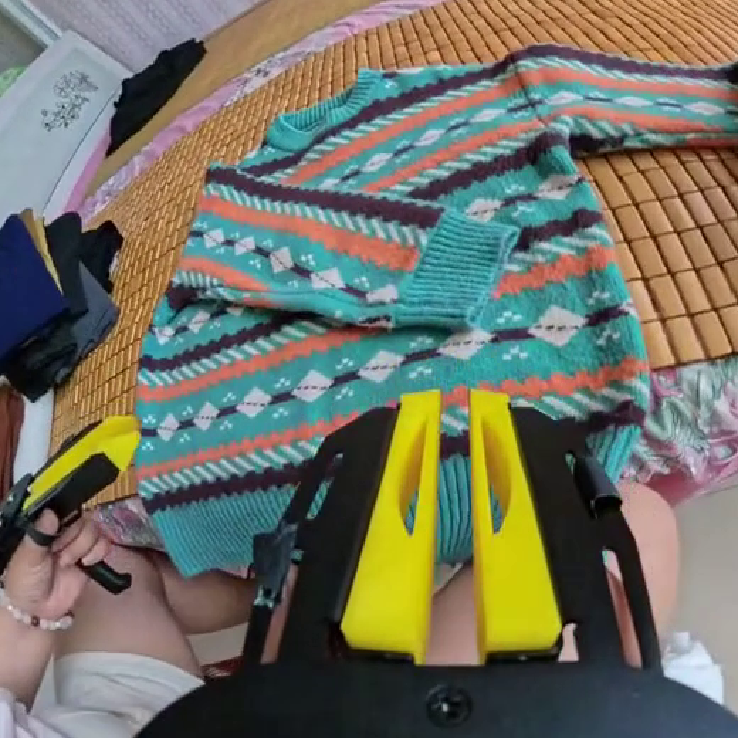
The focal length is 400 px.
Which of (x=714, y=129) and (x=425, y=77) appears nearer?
(x=714, y=129)

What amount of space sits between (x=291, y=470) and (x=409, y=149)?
14.85 inches

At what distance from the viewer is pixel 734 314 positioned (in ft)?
0.744

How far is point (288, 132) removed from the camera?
21.98 inches

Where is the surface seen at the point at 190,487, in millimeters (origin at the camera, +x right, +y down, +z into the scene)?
(-203, 127, 418)

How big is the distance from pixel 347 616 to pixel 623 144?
0.439 m

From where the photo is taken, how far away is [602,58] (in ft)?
1.127

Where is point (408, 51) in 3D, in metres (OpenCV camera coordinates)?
(0.039, -0.542, 0.562)

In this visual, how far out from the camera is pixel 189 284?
49.6 cm

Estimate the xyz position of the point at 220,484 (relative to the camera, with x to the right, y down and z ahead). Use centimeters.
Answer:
(-15.8, 11.6, 39.7)

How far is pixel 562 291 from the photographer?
288 millimetres

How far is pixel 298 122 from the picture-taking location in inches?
22.01

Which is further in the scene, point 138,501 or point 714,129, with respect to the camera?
point 138,501

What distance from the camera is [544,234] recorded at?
310mm

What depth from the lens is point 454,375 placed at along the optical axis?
310 mm

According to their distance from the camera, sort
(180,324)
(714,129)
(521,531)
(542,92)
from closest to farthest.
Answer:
(521,531)
(714,129)
(542,92)
(180,324)

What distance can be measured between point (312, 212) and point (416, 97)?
0.720 ft

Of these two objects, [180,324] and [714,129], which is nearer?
[714,129]

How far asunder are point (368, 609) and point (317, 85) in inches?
31.89

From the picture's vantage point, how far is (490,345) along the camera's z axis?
306 millimetres

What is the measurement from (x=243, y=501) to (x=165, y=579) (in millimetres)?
357

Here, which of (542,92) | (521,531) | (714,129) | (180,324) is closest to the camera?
(521,531)

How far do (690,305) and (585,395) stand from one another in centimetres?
12.3
